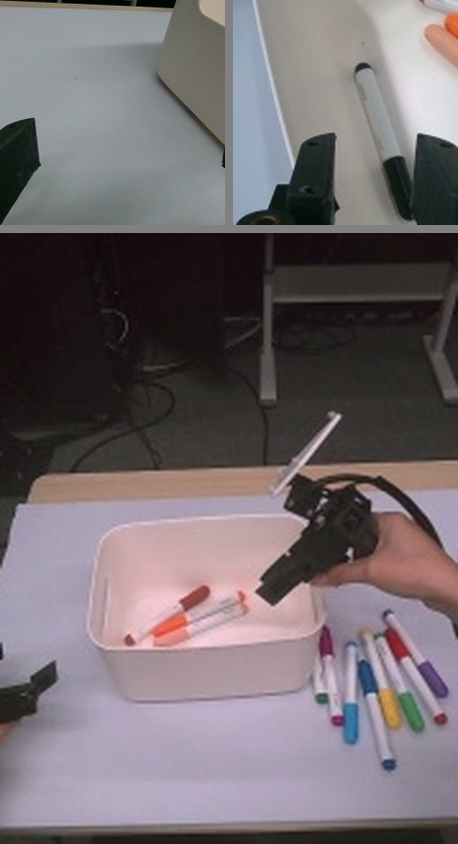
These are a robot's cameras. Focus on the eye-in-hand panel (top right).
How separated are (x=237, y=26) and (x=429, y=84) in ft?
0.72

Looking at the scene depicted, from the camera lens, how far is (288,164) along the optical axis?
32.5cm

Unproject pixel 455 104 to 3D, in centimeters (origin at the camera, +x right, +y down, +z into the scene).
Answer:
(8.3, -0.5, 28.3)

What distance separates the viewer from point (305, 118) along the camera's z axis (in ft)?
0.62

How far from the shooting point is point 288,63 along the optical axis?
0.20 metres

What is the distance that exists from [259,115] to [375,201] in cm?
16.0

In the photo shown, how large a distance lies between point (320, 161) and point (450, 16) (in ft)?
0.79

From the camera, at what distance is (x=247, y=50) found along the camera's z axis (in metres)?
0.38

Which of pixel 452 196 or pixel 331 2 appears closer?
pixel 452 196

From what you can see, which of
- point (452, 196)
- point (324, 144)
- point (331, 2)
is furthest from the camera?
point (331, 2)

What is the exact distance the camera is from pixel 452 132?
276 millimetres

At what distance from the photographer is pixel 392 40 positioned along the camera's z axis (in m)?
0.32

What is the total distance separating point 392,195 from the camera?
0.26 metres

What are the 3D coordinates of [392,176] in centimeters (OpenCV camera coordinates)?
(3.3, 4.5, 25.9)

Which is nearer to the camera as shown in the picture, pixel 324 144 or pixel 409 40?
pixel 324 144

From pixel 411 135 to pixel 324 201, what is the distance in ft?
0.71

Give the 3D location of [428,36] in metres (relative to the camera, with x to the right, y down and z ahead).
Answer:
(0.066, -0.060, 0.301)

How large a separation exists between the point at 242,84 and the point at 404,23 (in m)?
0.17

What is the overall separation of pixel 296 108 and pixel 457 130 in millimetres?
140

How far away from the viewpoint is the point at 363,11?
322 millimetres

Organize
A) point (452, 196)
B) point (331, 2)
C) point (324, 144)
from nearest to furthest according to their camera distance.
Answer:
point (452, 196)
point (324, 144)
point (331, 2)

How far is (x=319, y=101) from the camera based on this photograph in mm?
222
